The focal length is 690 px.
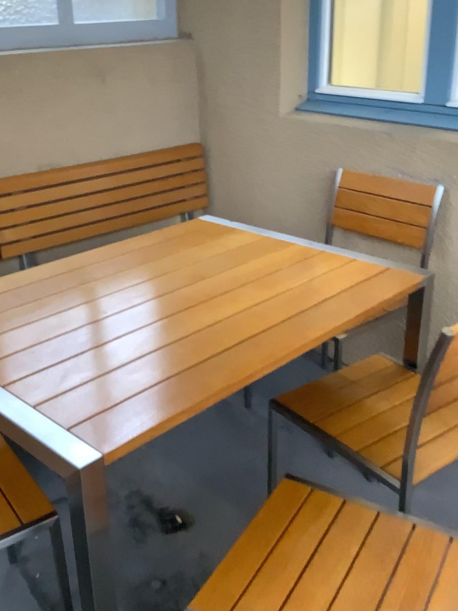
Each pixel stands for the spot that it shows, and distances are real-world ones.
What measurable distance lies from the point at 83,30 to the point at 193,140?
2.28ft

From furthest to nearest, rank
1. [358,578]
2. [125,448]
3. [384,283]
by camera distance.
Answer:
1. [384,283]
2. [358,578]
3. [125,448]

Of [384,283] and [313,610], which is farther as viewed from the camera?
[384,283]

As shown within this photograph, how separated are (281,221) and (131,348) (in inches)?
63.5

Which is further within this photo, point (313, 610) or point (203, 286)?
point (203, 286)

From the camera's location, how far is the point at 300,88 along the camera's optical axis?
281 cm

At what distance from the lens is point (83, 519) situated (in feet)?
4.96

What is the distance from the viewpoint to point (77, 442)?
1209mm

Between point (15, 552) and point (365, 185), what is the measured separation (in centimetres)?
168

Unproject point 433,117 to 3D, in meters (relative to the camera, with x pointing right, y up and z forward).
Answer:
(0.72, 0.66, 2.45)

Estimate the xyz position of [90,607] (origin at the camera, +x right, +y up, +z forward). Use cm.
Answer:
(-29, -63, 147)

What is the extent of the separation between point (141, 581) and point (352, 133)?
172 cm

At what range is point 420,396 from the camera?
1.62 metres

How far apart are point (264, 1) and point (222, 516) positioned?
1993 mm

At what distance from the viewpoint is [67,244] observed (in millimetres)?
2908

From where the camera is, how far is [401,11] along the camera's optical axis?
10.5 ft

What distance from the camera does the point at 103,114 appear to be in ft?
9.64

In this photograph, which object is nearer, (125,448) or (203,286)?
(125,448)

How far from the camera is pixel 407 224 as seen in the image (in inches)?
96.6

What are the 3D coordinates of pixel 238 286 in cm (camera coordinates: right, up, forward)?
(3, 5, 185)

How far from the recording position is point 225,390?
1.41 metres

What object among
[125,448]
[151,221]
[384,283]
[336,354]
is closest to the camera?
[125,448]

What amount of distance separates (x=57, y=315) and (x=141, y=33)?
1847mm
